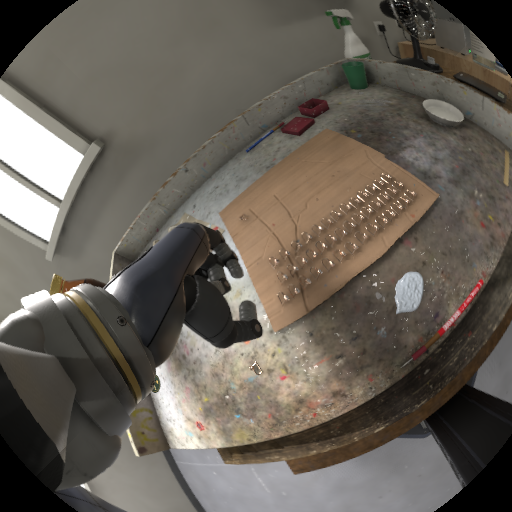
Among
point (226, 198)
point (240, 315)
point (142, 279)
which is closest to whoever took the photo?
point (142, 279)

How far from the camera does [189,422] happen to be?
203 millimetres

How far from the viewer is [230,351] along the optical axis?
0.222m

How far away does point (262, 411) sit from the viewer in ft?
0.553

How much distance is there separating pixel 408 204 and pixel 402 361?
17.5cm

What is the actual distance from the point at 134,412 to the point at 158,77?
0.782 metres

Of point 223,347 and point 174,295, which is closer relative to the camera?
point 174,295

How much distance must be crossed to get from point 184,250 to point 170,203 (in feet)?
1.259

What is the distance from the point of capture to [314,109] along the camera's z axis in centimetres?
30.0

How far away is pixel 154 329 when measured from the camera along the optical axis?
6.4 centimetres

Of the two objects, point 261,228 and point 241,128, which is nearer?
point 261,228

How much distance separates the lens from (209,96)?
406mm

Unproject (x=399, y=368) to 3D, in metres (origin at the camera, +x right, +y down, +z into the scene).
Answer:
(0.139, 0.109, 0.121)

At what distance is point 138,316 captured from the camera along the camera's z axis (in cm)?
6.1

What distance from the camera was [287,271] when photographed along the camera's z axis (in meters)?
0.222

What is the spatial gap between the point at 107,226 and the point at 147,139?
1.159ft

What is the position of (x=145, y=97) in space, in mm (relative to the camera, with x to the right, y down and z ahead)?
(-308, -442, 325)

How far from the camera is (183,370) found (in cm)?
24.7

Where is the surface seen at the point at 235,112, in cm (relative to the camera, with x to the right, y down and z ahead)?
(-6.6, -45.9, 47.7)

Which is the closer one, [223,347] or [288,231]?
[223,347]

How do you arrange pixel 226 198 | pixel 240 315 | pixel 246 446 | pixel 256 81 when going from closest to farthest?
pixel 240 315
pixel 246 446
pixel 226 198
pixel 256 81

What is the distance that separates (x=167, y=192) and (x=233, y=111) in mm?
346

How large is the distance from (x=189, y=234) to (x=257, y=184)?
0.230 metres
